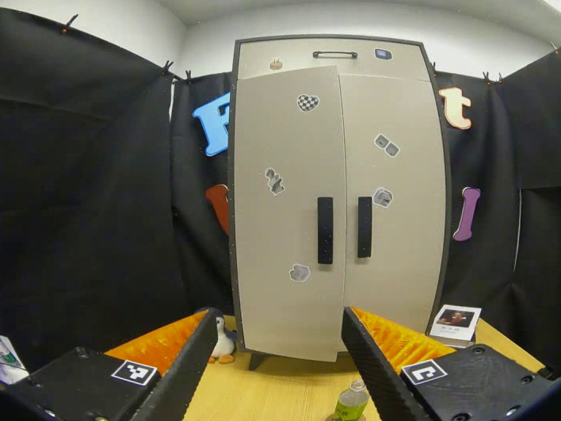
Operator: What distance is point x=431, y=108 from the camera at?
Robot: 0.48 m
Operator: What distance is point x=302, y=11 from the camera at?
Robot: 1.28 m
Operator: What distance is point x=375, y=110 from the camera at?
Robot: 0.48 m
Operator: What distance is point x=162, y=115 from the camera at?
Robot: 1.04 m
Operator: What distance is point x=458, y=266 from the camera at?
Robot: 0.98 m
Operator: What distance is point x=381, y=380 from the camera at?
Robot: 0.08 m
